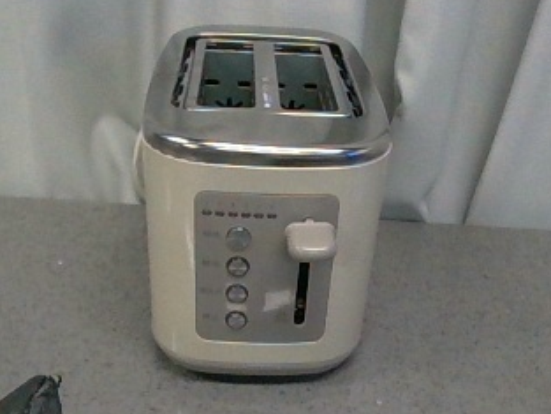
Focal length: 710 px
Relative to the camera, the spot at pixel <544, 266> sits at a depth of sixty-five centimetres.
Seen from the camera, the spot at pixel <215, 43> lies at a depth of fifty-six centimetres.
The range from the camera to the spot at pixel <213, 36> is fifty-seven centimetres.
